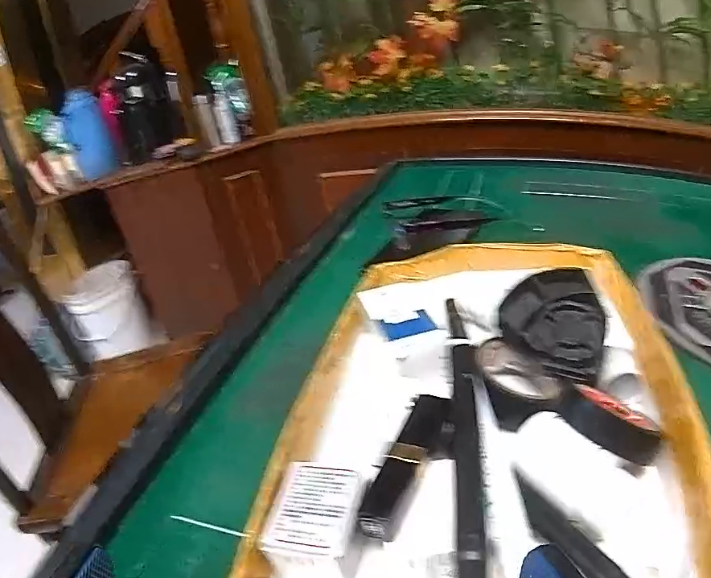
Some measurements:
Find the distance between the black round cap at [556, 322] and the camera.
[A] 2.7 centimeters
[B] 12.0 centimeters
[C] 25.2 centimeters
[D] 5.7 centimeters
C
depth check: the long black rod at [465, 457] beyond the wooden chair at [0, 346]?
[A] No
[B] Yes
A
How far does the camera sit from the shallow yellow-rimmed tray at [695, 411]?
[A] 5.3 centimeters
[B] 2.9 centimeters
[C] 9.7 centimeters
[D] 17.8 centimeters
D
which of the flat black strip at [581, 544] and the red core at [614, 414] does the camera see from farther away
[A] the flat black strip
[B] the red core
B
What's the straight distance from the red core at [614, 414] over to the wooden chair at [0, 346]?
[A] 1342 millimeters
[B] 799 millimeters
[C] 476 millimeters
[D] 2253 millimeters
B
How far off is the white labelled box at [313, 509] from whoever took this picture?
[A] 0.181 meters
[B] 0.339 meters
A
